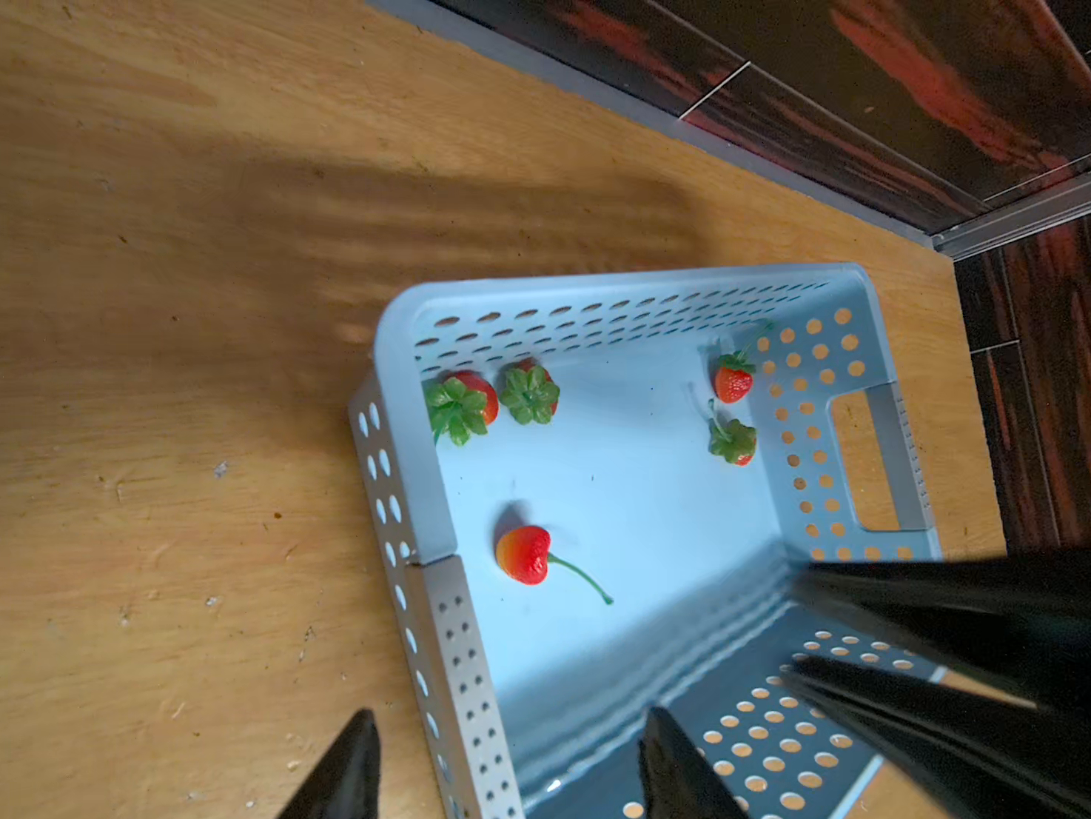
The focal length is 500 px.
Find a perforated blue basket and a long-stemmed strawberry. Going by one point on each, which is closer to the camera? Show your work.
Perforated blue basket: pixel (539, 671), depth ≈ 23.2 cm
Long-stemmed strawberry: pixel (461, 399), depth ≈ 20.8 cm
Compare the depths: 20.8 < 23.2
Answer: long-stemmed strawberry
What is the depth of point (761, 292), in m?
0.26
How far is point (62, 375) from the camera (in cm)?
15.7
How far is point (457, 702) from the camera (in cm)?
12.6
